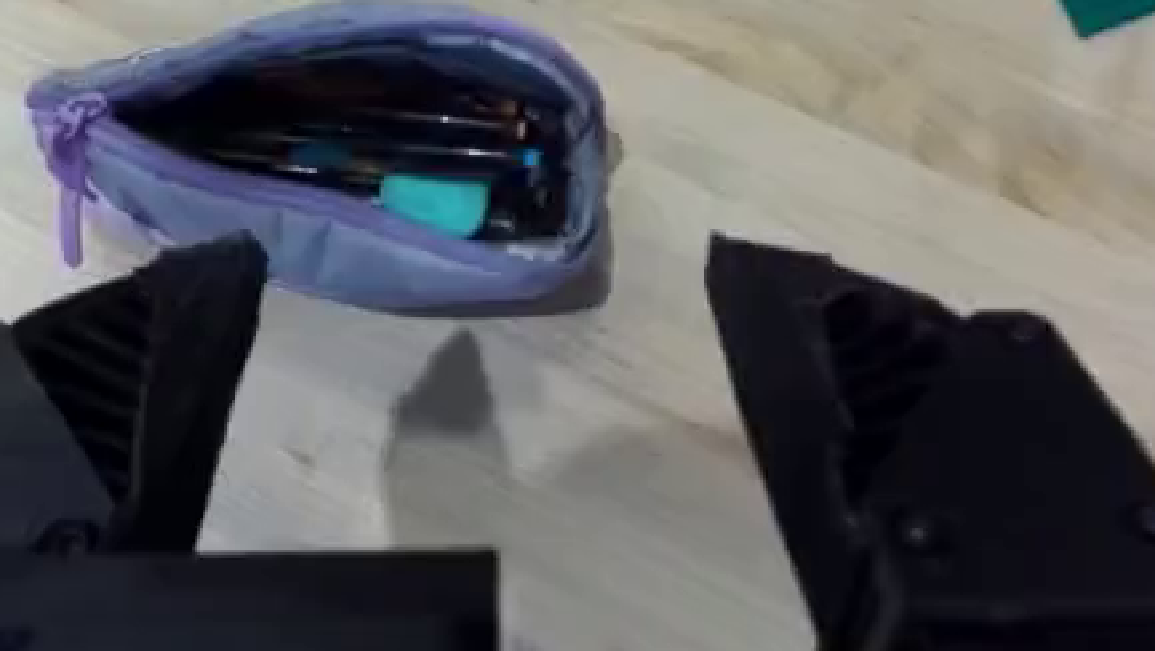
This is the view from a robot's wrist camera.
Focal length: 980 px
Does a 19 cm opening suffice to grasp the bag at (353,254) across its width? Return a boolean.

true

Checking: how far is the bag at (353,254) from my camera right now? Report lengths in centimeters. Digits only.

31.5

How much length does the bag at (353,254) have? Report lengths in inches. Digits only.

7.5

